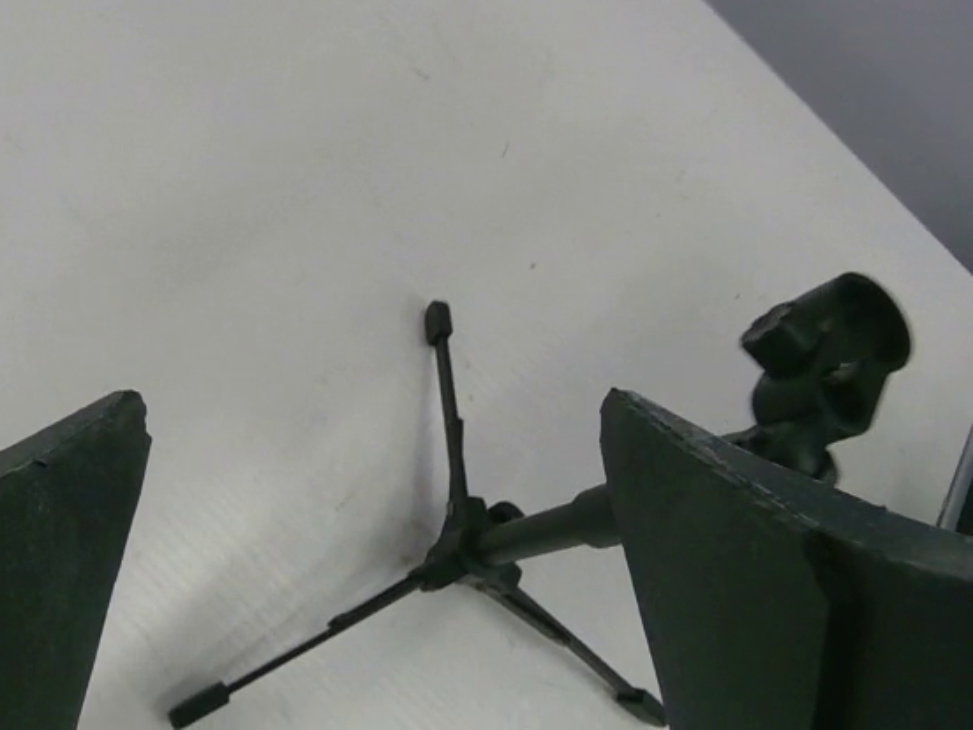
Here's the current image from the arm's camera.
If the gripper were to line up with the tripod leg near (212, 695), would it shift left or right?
Left
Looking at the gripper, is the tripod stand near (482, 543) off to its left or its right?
Right
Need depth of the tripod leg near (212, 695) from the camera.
11 inches
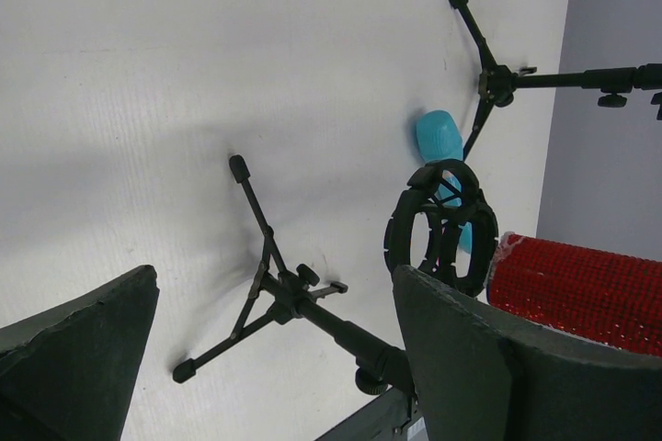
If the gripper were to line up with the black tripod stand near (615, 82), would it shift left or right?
Right
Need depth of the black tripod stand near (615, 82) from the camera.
15 inches
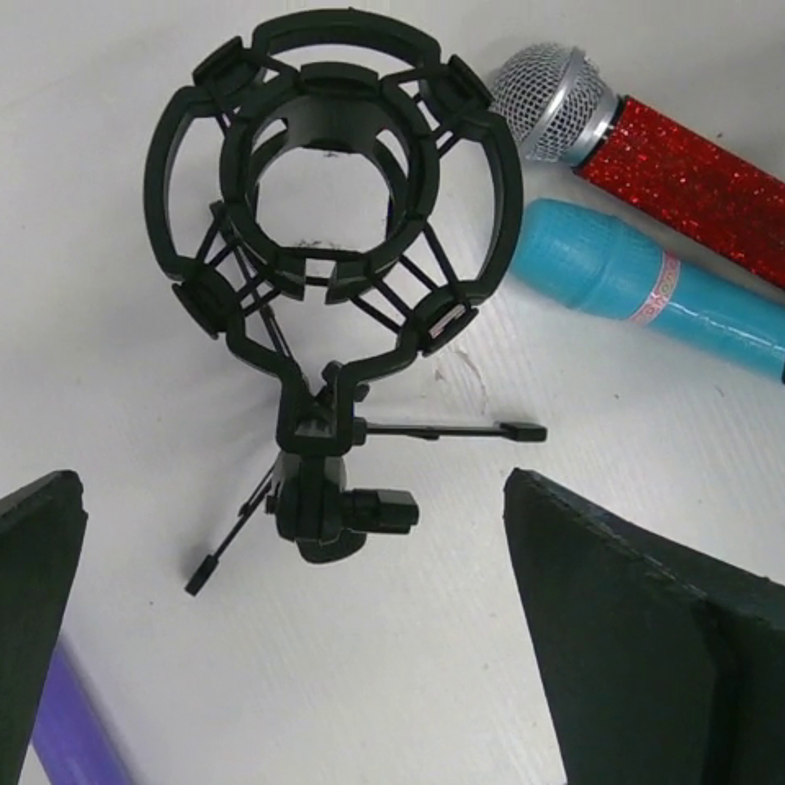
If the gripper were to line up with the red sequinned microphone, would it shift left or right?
Right
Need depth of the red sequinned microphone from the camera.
12 inches
